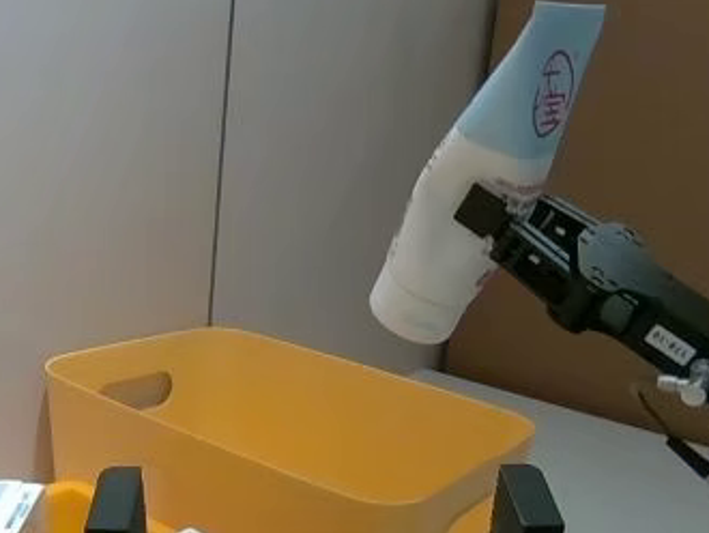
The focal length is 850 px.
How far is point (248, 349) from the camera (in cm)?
70.6
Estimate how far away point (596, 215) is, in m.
0.928
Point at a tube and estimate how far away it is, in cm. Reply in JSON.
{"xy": [501, 142], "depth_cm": 37.4}
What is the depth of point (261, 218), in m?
0.742
